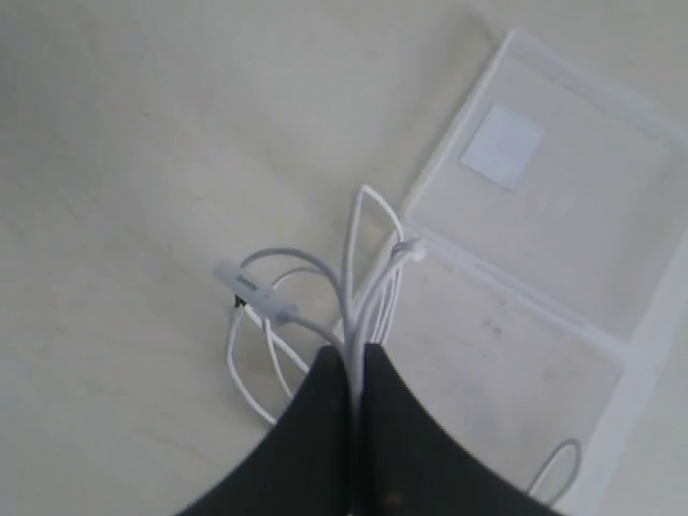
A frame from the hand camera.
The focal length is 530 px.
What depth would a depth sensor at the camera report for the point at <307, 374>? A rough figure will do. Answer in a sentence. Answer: It's 10 centimeters away.
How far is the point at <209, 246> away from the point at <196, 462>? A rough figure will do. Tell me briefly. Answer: Best guess: 8 centimeters.
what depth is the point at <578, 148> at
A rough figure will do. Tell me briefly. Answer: Approximately 22 centimeters.
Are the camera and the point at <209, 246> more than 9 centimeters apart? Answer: Yes
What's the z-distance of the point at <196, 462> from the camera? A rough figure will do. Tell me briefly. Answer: Close to 19 centimeters.
